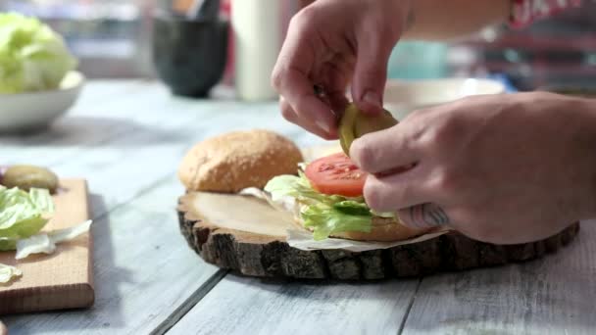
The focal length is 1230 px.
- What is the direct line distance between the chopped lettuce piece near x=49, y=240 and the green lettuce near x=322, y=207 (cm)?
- 20.6 centimeters
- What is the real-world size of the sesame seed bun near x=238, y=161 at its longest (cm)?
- 10.7 centimeters
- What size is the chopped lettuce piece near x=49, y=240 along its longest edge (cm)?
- 5.8 centimeters
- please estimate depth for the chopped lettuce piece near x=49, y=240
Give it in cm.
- 91.6 centimeters
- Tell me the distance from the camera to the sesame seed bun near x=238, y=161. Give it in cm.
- 105.3 centimeters
